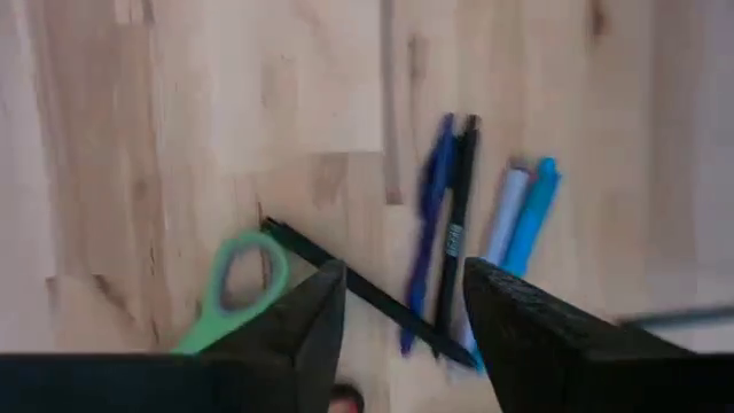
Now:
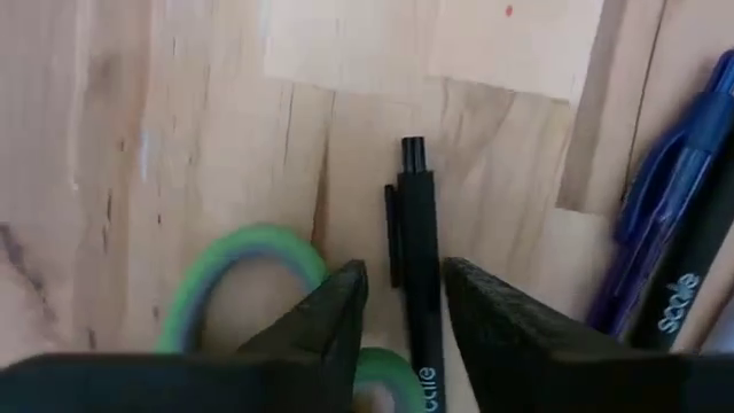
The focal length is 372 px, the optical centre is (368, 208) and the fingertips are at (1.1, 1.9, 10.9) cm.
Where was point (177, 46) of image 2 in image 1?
[173, 169]
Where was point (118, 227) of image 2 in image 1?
[159, 263]
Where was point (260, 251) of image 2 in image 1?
[244, 245]
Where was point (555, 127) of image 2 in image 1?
[374, 165]
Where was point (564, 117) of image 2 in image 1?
[378, 159]
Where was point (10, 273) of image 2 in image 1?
[106, 300]
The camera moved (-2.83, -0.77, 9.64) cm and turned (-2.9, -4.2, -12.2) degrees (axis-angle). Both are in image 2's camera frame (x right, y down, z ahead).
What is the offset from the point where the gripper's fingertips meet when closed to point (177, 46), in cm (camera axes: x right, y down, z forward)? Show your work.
Same point in image 1: (173, 169)
Lens distortion: small
Without the rotation = (173, 169) rotated by (2.9, 4.2, 12.2) degrees = (219, 115)
Parallax in y = 115 - 46 = 69 px
Pixels from centre = 115 - 208 = -93 px
Depth = (focal length × move down - pixels from centre × move ahead) / parallax = (372 × (-0.77) - (-93) × 9.64) / 69 = (-286.44 - (-896.52)) / 69 = 610.08 / 69 = 8.8 cm
Right of the camera = (x - centre x) × depth / focal length = (177 - 368) × 8.8 / 372 = -4.5 cm
Down from the camera = (y - centre y) × depth / focal length = (46 - 208) × 8.8 / 372 = -3.8 cm
From the fingertips = (right, down, depth) - fingertips = (-4.5, -3.8, 8.8) - (1.1, 1.9, 10.9) = (-5.6, -5.7, -2.1) cm
Is that point where the fingertips would close? no
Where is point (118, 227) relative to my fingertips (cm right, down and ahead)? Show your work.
Same point in image 1: (159, 263)
Lens distortion: small
Without the rotation = (159, 263) rotated by (2.9, 4.2, 12.2) degrees = (189, 202)
Parallax in x = 189 - 118 = 71 px
Pixels from centre = 189 - 368 = -179 px
Depth = (focal length × move right - pixels from centre × move ahead) / parallax = (372 × (-2.83) - (-179) × 9.64) / 71 = (-1052.76 - (-1725.56)) / 71 = 672.8 / 71 = 9.5 cm
Right of the camera = (x - centre x) × depth / focal length = (118 - 368) × 9.5 / 372 = -6.4 cm
Down from the camera = (y - centre y) × depth / focal length = (227 - 208) × 9.5 / 372 = 0.5 cm
From the fingertips = (right, down, depth) - fingertips = (-6.4, 0.5, 9.5) - (1.1, 1.9, 10.9) = (-7.5, -1.4, -1.4) cm
Is that point where the fingertips would close? no
